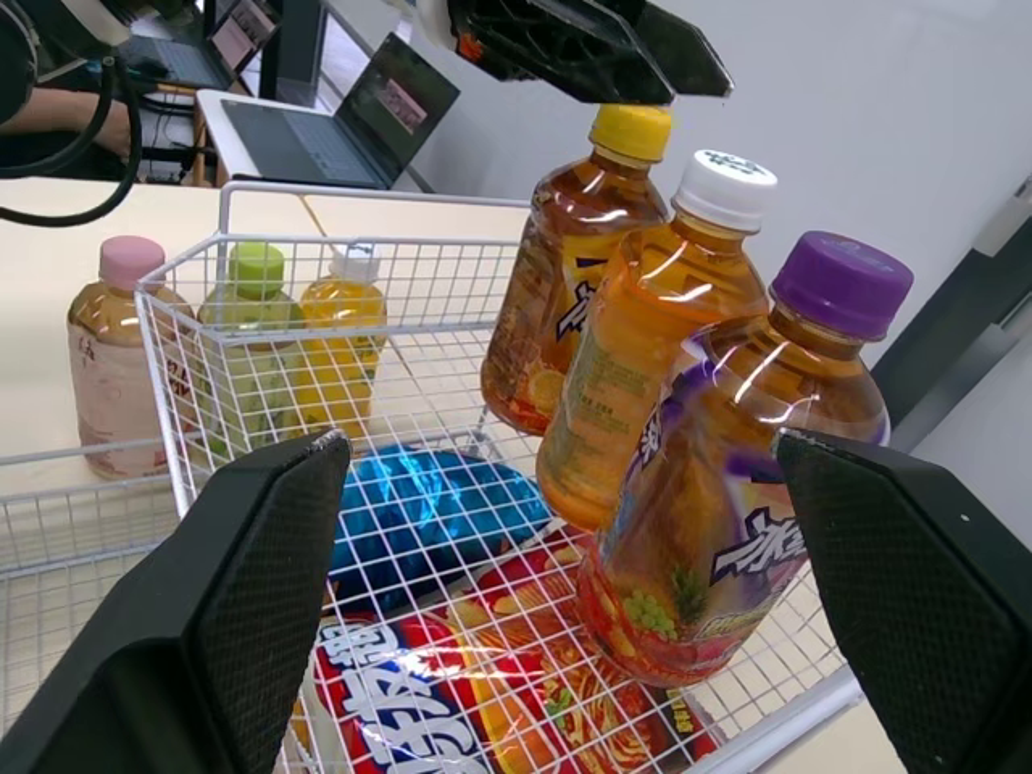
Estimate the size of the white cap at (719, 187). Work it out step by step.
Actual span ~ 2.8 cm
Edges: (683, 173), (766, 206)
Span in the image = sqrt((766 - 683)**2 + (206 - 173)**2) = 89 px
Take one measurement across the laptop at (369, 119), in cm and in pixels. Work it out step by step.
Actual span ~ 34.2 cm
Edges: (257, 166), (452, 85)
Span in the image = sqrt((452 - 257)**2 + (166 - 85)**2) = 211 px
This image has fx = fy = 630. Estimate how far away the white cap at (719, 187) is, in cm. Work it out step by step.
Distance = focal length * actual span / span in the image = 630 * 2.8 / 89 = 19.8 cm
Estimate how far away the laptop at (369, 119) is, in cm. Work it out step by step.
Distance = focal length * actual span / span in the image = 630 * 34.2 / 211 = 102.1 cm
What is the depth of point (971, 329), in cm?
61.1
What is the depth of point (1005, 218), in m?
0.565
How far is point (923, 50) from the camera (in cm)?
60.7
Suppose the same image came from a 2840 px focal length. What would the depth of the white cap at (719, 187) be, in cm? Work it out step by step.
Distance = focal length * actual span / span in the image = 2840 * 2.8 / 89 = 89.3 cm
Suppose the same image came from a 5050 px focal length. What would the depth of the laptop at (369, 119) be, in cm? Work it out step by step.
Distance = focal length * actual span / span in the image = 5050 * 34.2 / 211 = 818.5 cm
